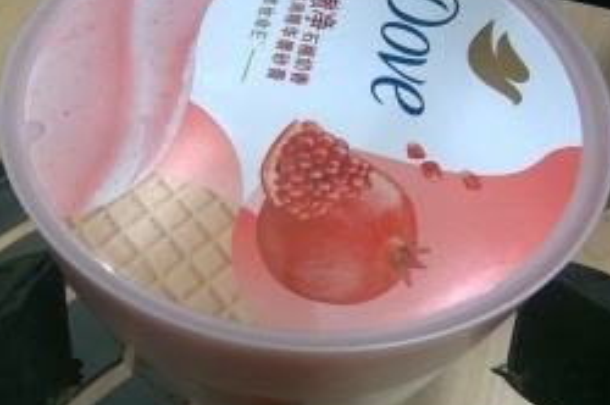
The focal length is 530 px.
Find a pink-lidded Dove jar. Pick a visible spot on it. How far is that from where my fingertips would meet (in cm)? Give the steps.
Where the fingertips would meet: at (286, 296), depth ≈ 11.4 cm
Pink-lidded Dove jar: at (308, 145), depth ≈ 7.1 cm
Forward = object depth - fingertip depth = 7.1 - 11.4 = -4.3 cm
Right of the fingertips ≈ -0.1 cm
Down from the fingertips ≈ -2.3 cm
Straight-line distance = sqrt(forward^2 + right^2 + down^2) = sqrt((-4.3)^2 + (-0.1)^2 + (-2.3)^2) = 4.9 cm
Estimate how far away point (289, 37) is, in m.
0.081
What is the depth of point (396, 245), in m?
0.064
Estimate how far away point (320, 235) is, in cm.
6.6
